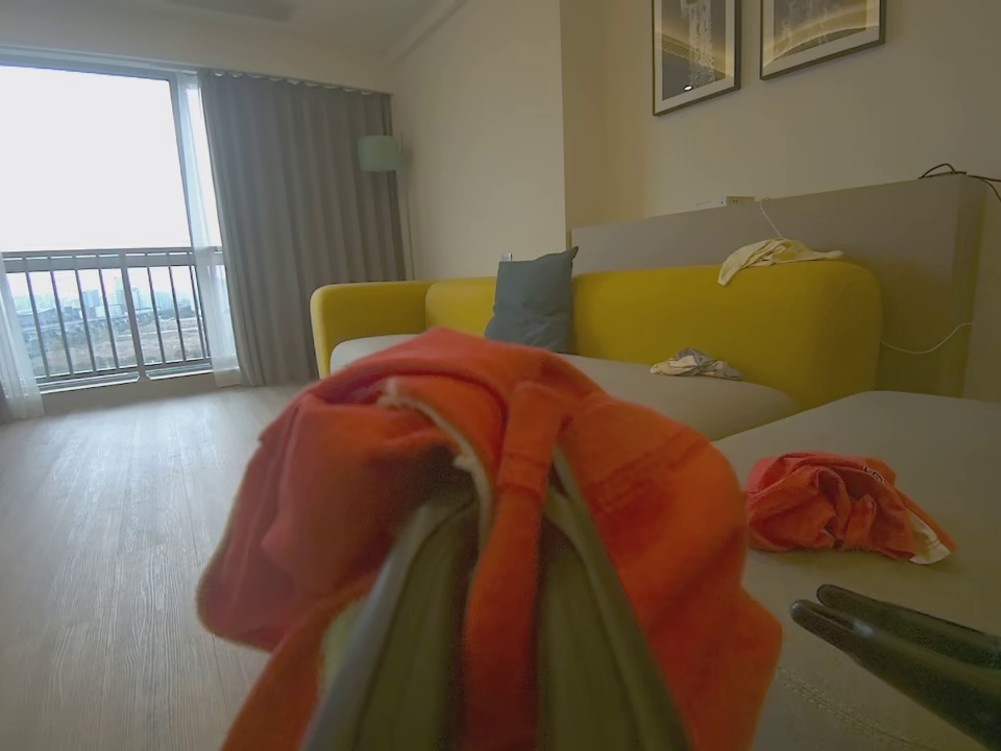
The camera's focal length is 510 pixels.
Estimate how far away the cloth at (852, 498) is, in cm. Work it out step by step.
Physical size ~ 9.5 cm
Edges: (848, 550), (856, 457)
Size in the image = sqrt((856 - 848)**2 + (550 - 457)**2) = 93 px
Distance = focal length * physical size / size in the image = 510 * 9.5 / 93 = 52.1 cm
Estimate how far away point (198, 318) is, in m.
3.247
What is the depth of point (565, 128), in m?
2.286
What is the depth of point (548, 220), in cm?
243.4
